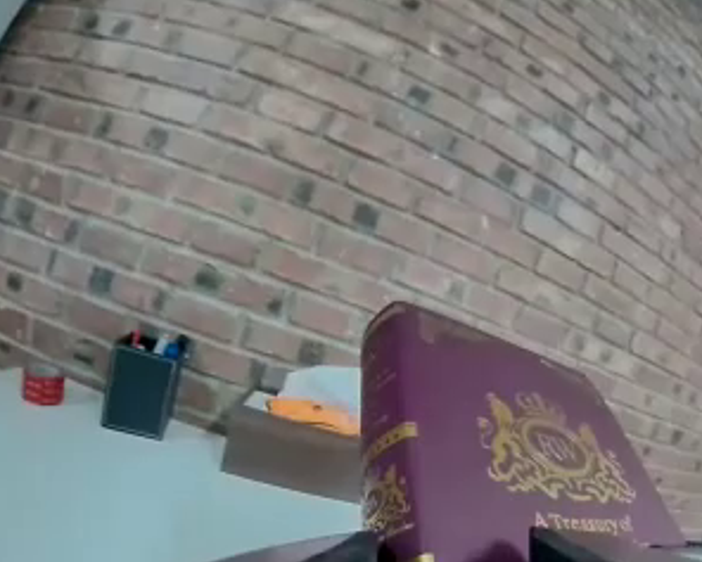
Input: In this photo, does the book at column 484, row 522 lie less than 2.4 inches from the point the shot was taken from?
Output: Nope.
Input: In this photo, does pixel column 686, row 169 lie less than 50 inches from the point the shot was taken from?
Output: Yep.
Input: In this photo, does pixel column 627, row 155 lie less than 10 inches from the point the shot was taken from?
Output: Nope.
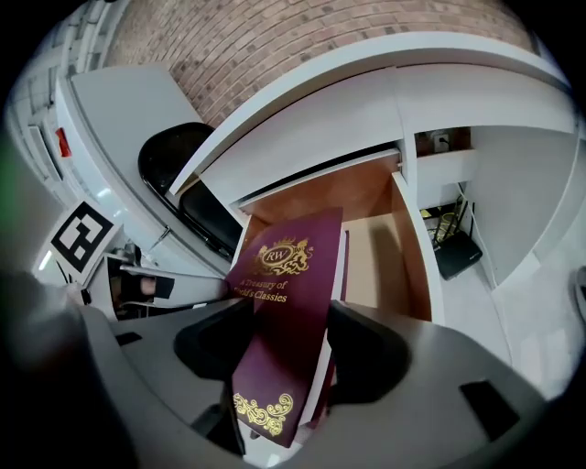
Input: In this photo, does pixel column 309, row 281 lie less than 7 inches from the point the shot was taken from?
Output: Yep.
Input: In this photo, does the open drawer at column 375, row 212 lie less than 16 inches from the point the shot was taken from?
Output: Yep.
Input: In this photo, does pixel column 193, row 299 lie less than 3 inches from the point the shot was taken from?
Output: Nope.
